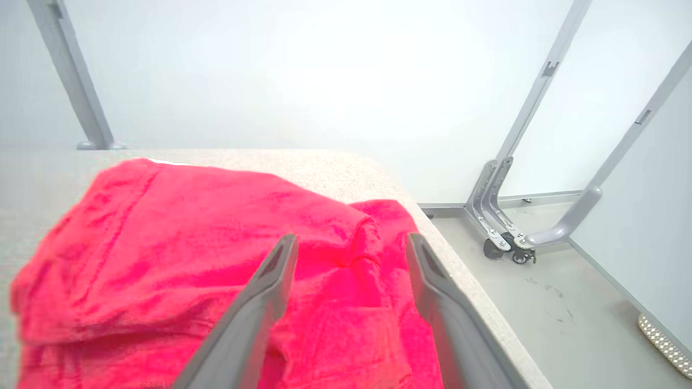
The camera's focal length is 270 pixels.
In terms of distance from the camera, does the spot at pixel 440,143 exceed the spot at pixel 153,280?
Yep.
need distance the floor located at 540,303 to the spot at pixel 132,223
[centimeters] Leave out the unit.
84.4
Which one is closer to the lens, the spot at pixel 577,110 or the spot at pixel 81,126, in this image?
spot at pixel 81,126
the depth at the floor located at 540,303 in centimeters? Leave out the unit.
67.2
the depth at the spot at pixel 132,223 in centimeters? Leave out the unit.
12.9
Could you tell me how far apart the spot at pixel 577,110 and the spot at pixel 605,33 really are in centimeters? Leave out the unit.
20.4
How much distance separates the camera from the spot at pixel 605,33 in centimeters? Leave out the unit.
63.8
